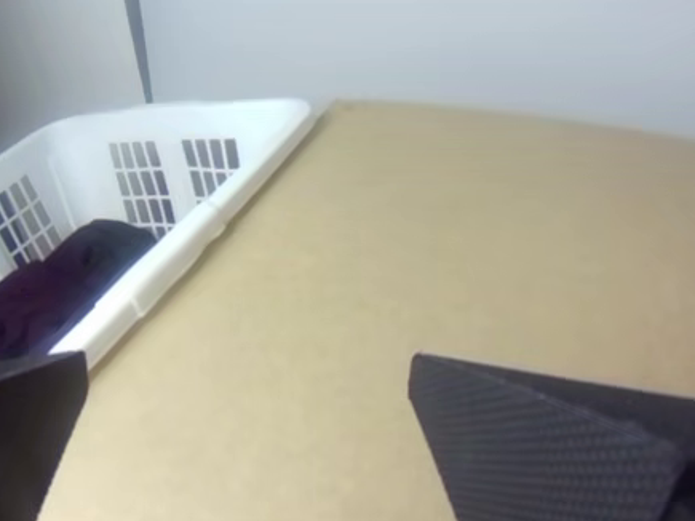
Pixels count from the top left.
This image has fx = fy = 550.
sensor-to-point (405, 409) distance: 26 centimeters
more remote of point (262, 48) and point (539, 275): point (262, 48)
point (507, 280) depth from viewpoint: 33 centimeters
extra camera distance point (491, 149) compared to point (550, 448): 41 centimeters
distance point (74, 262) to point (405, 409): 53 centimeters
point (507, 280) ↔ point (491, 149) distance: 19 centimeters
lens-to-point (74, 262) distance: 63 centimeters
